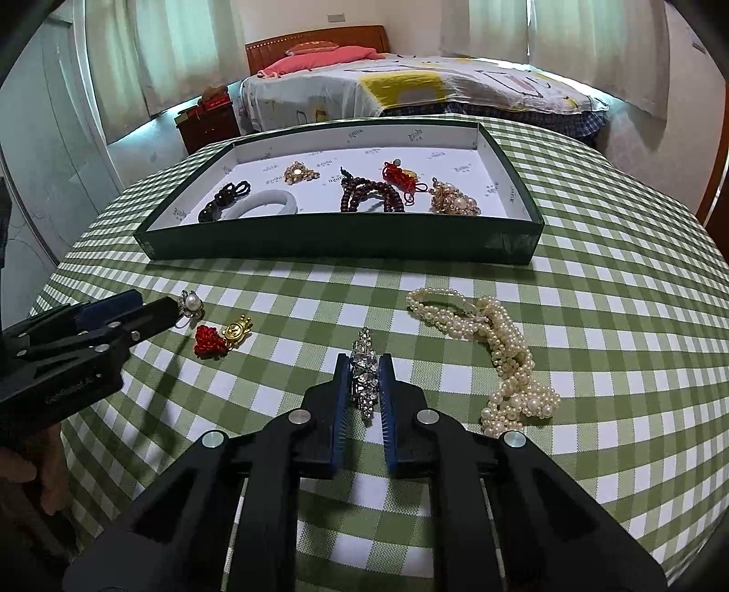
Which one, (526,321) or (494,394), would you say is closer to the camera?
(494,394)

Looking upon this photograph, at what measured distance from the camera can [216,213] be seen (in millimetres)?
237

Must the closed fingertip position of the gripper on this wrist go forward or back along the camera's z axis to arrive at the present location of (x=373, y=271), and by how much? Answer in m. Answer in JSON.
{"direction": "forward", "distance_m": 0.044}

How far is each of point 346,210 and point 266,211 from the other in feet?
0.282

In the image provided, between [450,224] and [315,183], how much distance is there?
6.37 inches

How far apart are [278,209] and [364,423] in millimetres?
194

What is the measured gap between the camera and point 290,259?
18.9cm

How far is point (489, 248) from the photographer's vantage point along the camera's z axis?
157 millimetres

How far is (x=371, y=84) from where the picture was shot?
0.472 meters

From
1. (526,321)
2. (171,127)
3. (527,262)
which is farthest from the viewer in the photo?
(171,127)

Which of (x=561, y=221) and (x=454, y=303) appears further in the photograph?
(x=561, y=221)

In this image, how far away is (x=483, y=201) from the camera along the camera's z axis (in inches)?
8.32

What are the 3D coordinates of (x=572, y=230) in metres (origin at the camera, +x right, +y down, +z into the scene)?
(0.173, -0.053, 0.183)

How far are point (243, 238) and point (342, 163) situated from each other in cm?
15.9

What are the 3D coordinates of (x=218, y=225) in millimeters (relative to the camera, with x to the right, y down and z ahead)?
(-100, -47, 171)

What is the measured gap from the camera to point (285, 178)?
0.896 ft

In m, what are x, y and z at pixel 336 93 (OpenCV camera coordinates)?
(-0.070, -0.479, 0.547)

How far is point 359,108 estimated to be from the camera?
1.640ft

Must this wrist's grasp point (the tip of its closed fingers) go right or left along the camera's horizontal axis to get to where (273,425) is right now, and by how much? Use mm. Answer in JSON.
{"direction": "left", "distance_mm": 27}

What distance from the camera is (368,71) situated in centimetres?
56.1

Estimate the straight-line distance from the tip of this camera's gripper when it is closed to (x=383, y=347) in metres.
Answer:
0.015

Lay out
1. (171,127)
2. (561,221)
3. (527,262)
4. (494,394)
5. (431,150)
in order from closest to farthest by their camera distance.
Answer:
(494,394), (527,262), (561,221), (431,150), (171,127)

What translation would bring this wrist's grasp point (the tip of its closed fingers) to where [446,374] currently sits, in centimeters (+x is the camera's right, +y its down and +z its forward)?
(3.7, 0.1, -0.5)

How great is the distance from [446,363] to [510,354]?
3.2 cm

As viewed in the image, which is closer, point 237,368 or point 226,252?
point 237,368

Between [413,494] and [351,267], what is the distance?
133mm

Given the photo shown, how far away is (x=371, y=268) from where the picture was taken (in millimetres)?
174
